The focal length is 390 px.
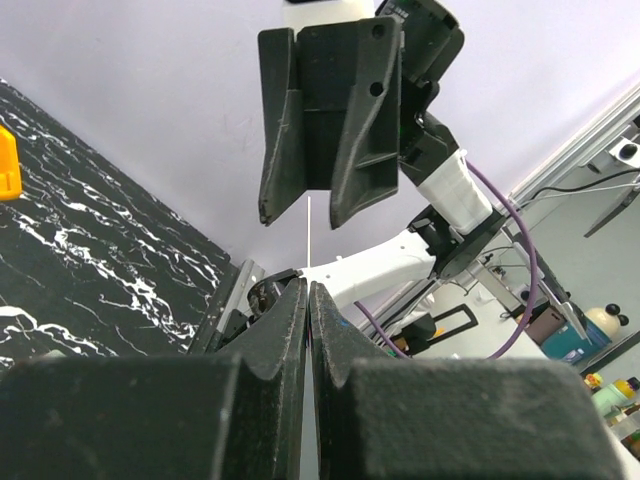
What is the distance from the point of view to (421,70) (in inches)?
11.99

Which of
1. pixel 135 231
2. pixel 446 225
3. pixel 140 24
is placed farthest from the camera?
pixel 140 24

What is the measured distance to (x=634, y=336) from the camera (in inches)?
95.42

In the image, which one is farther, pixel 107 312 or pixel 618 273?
pixel 618 273

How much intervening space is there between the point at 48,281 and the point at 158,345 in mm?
139

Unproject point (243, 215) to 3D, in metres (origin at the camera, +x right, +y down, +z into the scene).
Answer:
(-0.135, -0.054, 0.768)

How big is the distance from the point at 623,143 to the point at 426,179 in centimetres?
51.0

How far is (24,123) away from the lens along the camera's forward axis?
603mm

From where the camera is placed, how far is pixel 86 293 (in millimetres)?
449

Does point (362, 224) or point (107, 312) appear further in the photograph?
point (362, 224)

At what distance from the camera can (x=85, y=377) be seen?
0.106 feet

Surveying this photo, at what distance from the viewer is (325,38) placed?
0.770ft

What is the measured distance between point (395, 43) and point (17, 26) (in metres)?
0.744

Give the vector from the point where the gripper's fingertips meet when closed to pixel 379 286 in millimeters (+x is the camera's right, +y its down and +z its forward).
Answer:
(93, 41, 384)

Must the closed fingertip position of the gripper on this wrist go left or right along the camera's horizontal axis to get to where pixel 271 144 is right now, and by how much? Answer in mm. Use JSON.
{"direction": "left", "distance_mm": 21}

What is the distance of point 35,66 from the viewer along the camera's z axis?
67.5 cm

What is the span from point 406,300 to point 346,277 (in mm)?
343

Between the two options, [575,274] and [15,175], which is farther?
[575,274]

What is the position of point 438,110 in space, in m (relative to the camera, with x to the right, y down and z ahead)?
(0.218, -0.230, 0.674)

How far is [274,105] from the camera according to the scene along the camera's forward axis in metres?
0.227

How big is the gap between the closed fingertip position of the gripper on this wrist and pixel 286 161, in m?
0.097

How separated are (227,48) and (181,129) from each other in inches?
6.40

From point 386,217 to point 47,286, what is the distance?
22.12 inches

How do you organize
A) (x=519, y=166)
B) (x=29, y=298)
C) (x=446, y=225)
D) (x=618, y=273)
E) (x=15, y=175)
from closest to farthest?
(x=29, y=298), (x=15, y=175), (x=446, y=225), (x=519, y=166), (x=618, y=273)

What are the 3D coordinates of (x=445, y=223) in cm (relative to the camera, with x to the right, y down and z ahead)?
(19.0, -2.8, 55.9)

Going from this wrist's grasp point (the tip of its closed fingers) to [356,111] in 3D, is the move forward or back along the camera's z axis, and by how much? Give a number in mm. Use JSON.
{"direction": "forward", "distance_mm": 61}

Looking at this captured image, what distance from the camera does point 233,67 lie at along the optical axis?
0.666m
